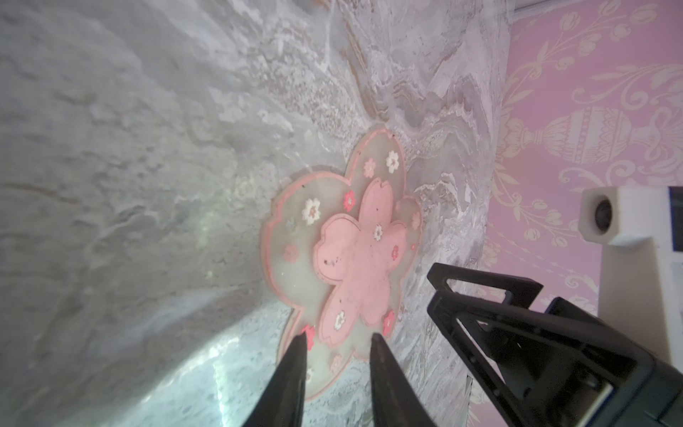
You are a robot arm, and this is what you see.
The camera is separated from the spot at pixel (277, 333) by 0.112m.
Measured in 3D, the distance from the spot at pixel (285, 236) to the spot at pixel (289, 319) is 0.039m.
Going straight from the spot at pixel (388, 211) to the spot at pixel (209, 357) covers 0.126m.
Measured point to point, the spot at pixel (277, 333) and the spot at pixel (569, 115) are 0.521m apart.
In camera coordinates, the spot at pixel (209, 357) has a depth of 0.091m.
